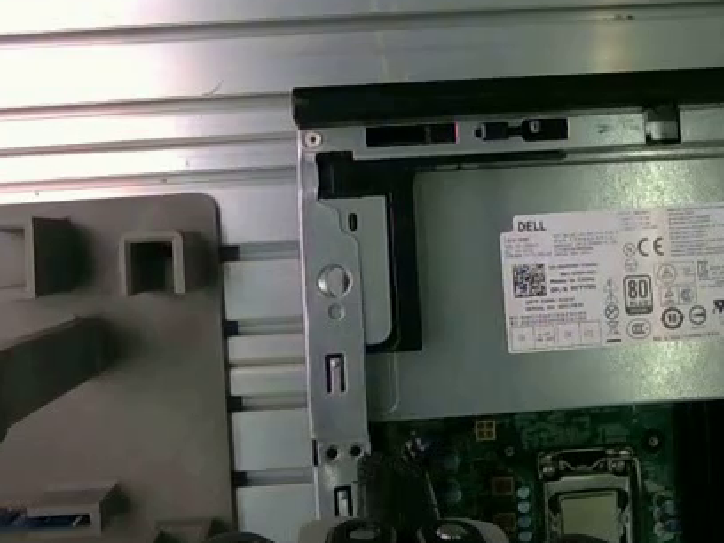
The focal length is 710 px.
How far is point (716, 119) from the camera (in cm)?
21.0
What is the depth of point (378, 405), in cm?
21.4
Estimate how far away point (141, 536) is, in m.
0.36
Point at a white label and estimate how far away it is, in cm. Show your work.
Pixel: (632, 275)
Opposite edges: (621, 212), (629, 341)
Apparent size = sqrt((629 - 621)^2 + (341 - 212)^2) = 129 px
True size: about 4.0 cm
Distance = focal length * true size / apparent size = 710 * 4.0 / 129 = 22.0 cm
